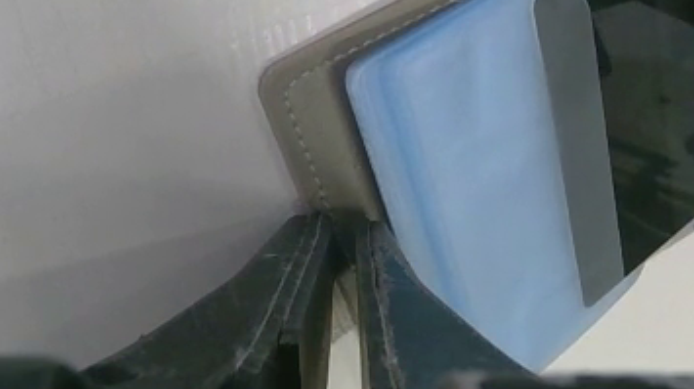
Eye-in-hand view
Input: Assuming x increases rightward, does the holder near column 464, row 157 have a larger x-coordinate than the image's centre pixel?
A) no B) yes
Output: B)
Input: If the gripper sweeps from the far left of the camera view to the far right, does it pass the card near column 650, row 98 before or after passing its current position?
A) before B) after
Output: B)
